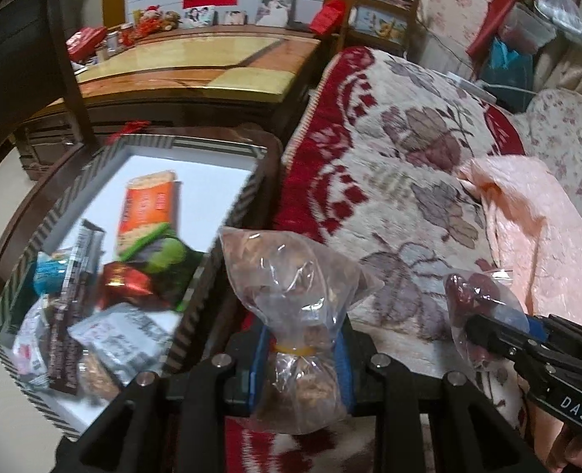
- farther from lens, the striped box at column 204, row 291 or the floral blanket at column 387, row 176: floral blanket
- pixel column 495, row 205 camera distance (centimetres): 32.1
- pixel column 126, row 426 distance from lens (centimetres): 4.7
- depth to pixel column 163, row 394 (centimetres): 6.4
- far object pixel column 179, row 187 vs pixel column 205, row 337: pixel column 179, row 187
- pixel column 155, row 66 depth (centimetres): 56.8
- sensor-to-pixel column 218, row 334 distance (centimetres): 18.7
